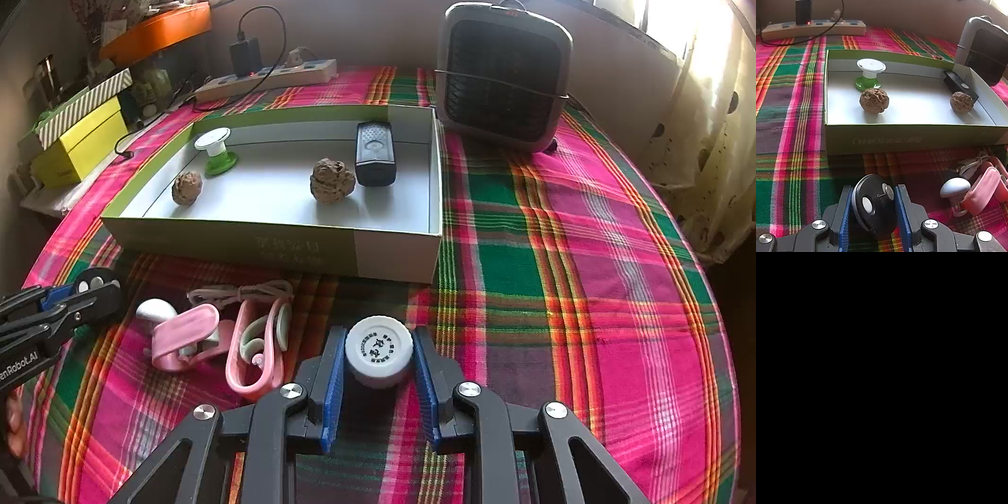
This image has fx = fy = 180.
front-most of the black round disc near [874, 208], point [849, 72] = the black round disc near [874, 208]
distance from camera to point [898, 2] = 47.7 centimeters
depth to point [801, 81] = 21.4 centimeters
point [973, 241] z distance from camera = 6.1 centimeters
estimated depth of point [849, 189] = 10.5 centimeters
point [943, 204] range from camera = 13.2 centimeters
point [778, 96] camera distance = 18.7 centimeters
